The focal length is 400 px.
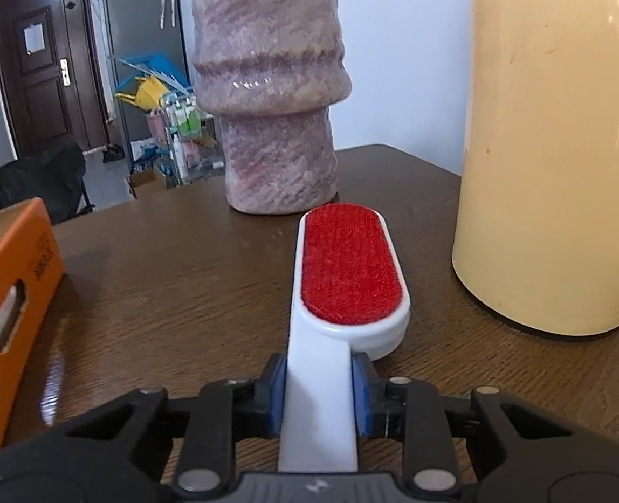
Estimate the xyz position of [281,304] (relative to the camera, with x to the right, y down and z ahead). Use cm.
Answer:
(-1.8, 3.4, 25.5)

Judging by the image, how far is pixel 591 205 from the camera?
0.537ft

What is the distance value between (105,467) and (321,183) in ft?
1.074

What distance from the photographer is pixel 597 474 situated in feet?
0.151

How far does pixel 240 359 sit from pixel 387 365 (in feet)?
0.263

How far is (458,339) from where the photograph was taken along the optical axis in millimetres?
213

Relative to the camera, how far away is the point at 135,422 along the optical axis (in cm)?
7.1

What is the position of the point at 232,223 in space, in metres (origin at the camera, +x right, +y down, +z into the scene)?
(-0.070, -0.026, 0.362)

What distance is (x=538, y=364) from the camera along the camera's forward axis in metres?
0.188

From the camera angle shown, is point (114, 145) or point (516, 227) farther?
point (114, 145)

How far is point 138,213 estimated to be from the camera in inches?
15.92

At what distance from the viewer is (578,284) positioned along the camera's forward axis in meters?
0.184

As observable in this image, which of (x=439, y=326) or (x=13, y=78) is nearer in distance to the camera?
(x=439, y=326)

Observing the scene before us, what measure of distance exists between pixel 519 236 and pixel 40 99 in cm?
486.0

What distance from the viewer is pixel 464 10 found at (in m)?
0.407

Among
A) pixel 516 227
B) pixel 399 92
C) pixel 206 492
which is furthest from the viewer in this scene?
pixel 399 92

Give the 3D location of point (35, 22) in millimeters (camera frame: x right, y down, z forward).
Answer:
(-3004, -2541, 3087)

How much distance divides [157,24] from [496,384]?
117.11 inches

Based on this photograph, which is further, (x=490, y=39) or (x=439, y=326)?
(x=439, y=326)

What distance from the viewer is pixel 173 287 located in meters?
0.281

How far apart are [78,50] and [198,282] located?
462.2cm

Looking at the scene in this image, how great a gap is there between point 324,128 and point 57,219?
1.348 meters

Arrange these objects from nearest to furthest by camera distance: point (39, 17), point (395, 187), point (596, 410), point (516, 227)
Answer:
point (596, 410) < point (516, 227) < point (395, 187) < point (39, 17)
